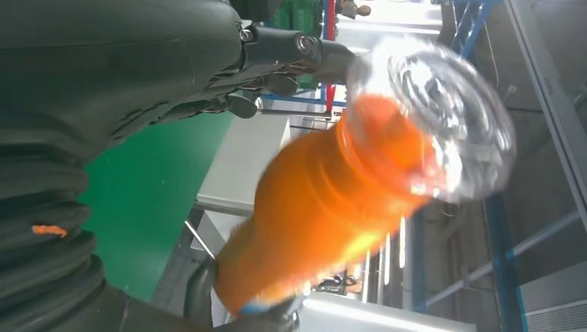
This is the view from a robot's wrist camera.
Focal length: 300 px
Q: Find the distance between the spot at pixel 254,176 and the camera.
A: approx. 1.52 m
